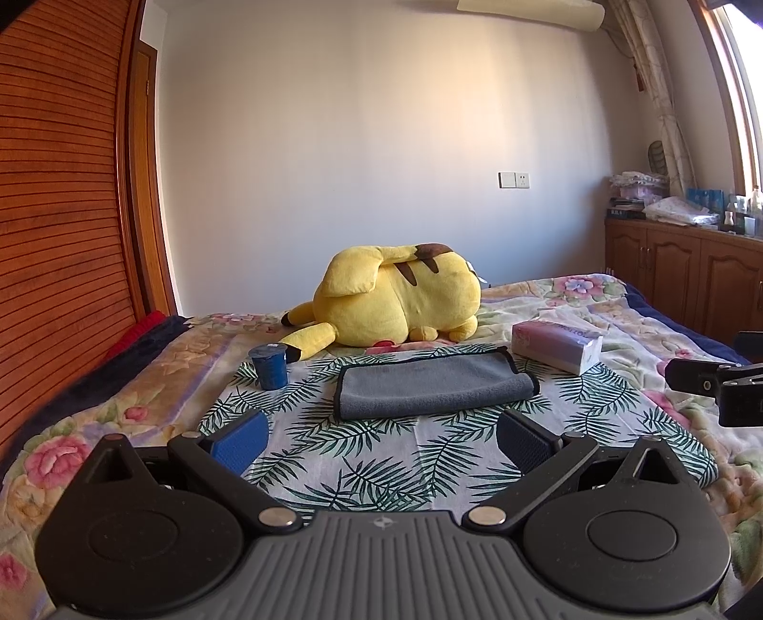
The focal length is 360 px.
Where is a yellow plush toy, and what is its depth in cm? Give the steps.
Pixel: (396, 300)
Edges: (375, 245), (386, 341)
Apparent size = √((386 − 375)² + (341 − 245)²) = 97 px
Actual size ≈ 21.4 cm
Depth = focal length × actual size / apparent size = 360 × 21.4 / 97 = 79.4 cm
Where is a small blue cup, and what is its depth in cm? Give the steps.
Pixel: (269, 365)
Edges: (266, 344), (275, 389)
Apparent size = √((275 − 266)² + (389 − 344)²) = 46 px
Actual size ≈ 7.8 cm
Depth = focal length × actual size / apparent size = 360 × 7.8 / 46 = 61.0 cm
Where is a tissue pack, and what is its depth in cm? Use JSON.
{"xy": [555, 346], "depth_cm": 54.9}
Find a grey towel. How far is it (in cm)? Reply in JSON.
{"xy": [429, 384], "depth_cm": 53.8}
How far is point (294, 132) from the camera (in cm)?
153.7
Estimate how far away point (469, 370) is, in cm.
56.6
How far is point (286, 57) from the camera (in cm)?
139.4
